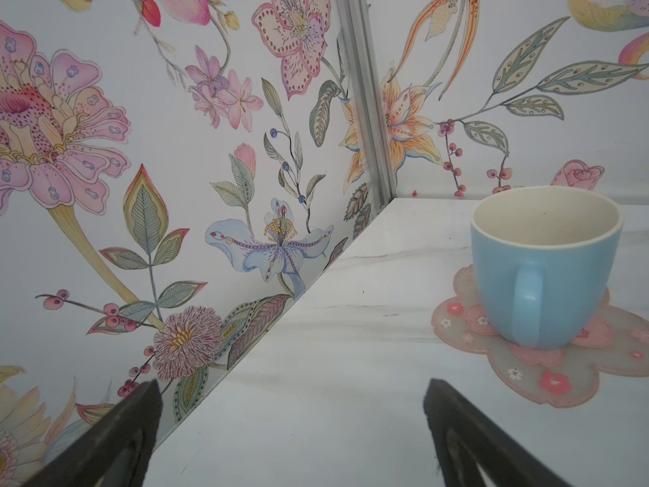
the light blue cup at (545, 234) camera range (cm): 23.0
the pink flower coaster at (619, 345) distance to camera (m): 0.211
